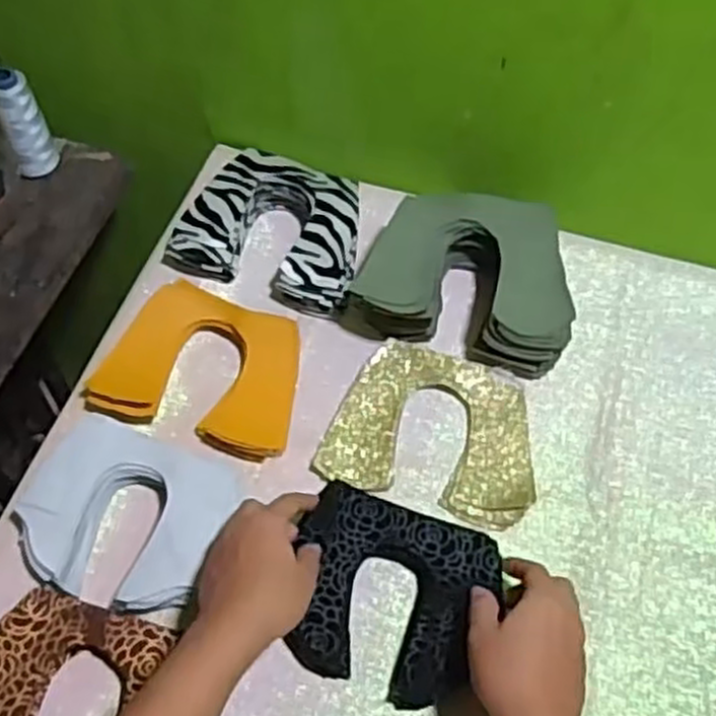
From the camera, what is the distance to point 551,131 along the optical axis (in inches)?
27.71

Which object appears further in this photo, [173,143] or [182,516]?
[173,143]

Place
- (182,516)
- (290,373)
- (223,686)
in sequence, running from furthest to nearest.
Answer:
(290,373), (182,516), (223,686)

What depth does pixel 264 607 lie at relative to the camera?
18.78 inches

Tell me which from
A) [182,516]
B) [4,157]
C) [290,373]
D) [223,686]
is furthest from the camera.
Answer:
[4,157]

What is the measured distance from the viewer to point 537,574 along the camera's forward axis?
54.5cm

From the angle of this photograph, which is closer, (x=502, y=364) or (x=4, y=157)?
(x=502, y=364)

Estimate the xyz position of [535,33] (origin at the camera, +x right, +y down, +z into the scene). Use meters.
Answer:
(0.137, -0.252, 0.635)

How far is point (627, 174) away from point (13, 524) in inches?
22.70

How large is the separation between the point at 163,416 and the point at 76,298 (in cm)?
49.8

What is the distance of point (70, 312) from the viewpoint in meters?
1.078

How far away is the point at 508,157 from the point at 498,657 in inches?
17.24

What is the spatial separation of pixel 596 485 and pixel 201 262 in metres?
0.376

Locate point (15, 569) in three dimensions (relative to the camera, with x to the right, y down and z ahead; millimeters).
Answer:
(-252, 155, 587)

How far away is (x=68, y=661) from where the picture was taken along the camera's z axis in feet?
1.883

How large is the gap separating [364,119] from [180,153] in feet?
0.758

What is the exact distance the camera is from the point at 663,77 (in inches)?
25.18

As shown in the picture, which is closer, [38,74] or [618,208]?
[618,208]

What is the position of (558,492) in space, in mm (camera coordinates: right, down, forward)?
(154, 103, 647)

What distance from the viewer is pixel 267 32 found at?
0.708 meters

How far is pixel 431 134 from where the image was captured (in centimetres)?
74.8

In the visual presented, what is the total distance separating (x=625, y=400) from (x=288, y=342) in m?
0.284

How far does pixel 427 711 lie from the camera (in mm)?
564
